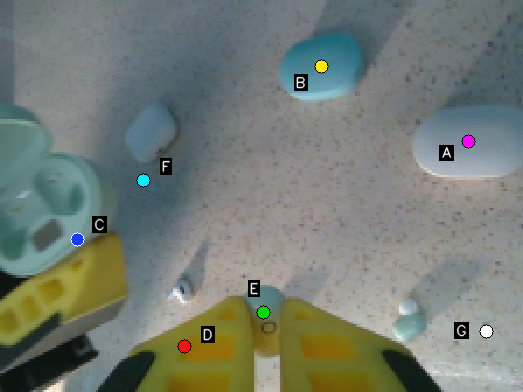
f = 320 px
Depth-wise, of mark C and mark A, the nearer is mark C.
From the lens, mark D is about 7 centimetres away.
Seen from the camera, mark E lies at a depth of 9 centimetres.
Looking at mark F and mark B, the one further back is mark F.
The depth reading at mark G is 19 centimetres.
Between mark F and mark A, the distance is 29 centimetres.
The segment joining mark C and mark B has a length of 18 centimetres.
